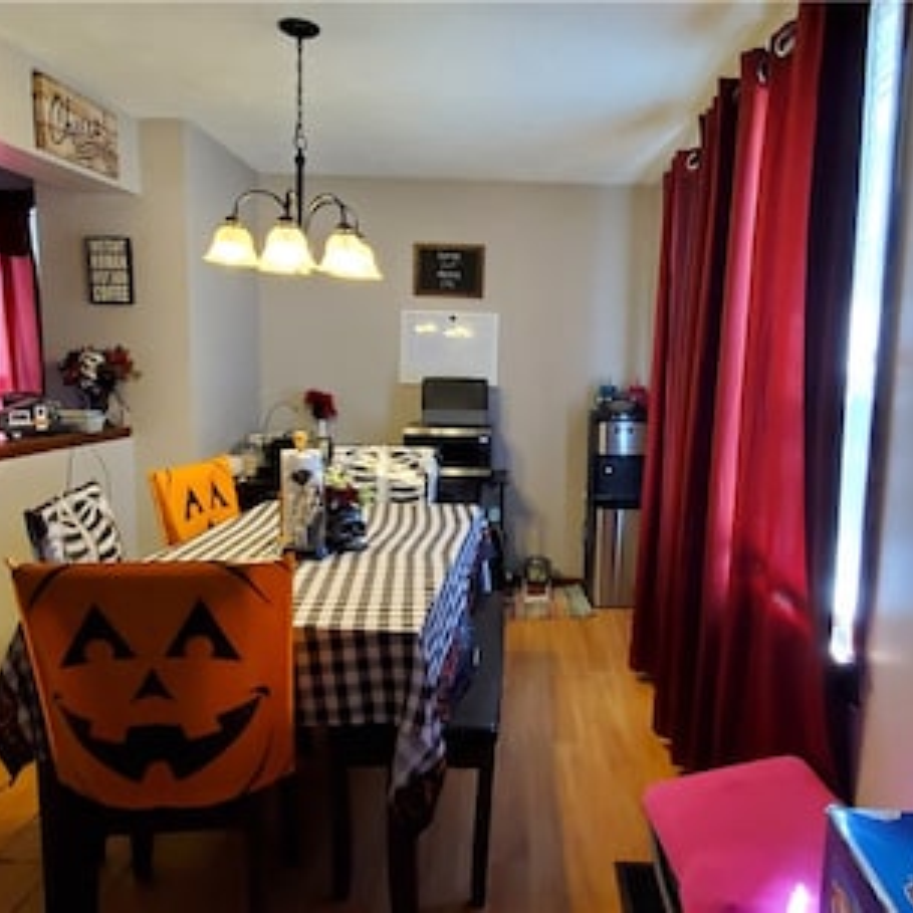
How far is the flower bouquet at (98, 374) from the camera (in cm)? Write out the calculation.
Edge pixels: (59, 374), (138, 374)
Actual span ≈ 35.5 cm
Span in pixels = 138 − 59 = 79 px
Focal length ≈ 710 px
Distance from the camera = focal length × actual span ÷ span in pixels = 710 × 35.5 ÷ 79 = 319.1 cm
